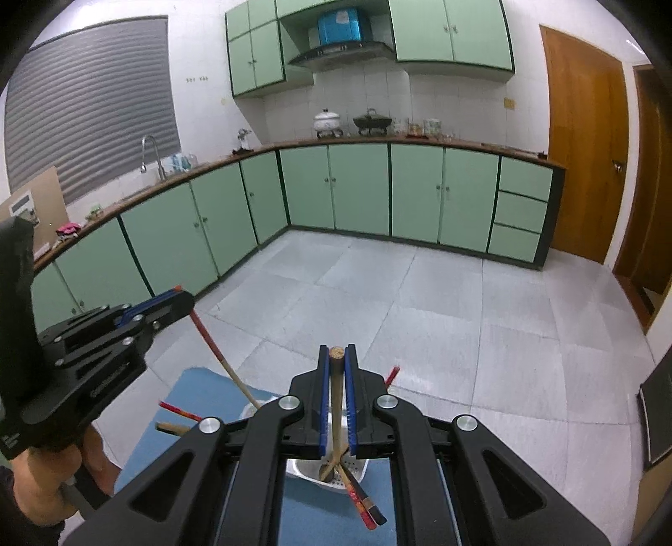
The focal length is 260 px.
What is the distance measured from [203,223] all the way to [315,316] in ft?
3.052

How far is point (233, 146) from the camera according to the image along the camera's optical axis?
2.046 m

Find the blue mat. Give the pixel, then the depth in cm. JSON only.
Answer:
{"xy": [202, 395], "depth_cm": 41.8}

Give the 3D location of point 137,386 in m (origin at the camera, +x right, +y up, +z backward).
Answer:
(-1.027, -0.517, -0.963)

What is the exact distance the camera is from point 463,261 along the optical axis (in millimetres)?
1640

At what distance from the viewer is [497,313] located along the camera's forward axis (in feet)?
3.957

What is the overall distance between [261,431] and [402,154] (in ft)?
5.778

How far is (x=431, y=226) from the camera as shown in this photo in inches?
67.13

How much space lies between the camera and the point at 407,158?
1503mm

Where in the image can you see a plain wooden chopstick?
(336, 390)

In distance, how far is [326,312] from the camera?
1360 millimetres

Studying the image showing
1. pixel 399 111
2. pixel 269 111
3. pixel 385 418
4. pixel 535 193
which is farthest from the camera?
pixel 269 111

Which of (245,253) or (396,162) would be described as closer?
(396,162)

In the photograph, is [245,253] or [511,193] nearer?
[511,193]

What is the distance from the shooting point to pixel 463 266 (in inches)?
62.58

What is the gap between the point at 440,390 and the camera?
90.8cm

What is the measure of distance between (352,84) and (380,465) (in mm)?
2476

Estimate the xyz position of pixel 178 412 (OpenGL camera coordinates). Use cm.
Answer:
(-15.3, -12.3, -19.5)

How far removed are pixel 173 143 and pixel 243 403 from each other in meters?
2.060
